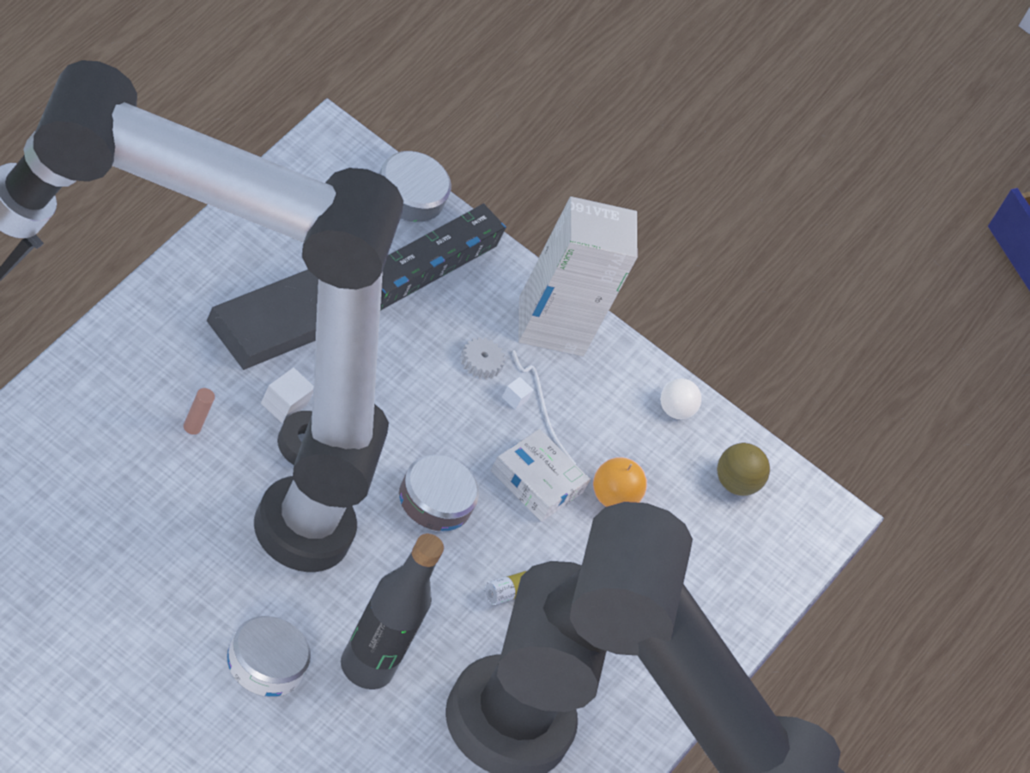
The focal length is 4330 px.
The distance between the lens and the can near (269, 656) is 4.6 metres.
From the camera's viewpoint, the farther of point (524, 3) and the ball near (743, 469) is point (524, 3).
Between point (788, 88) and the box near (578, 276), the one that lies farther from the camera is point (788, 88).
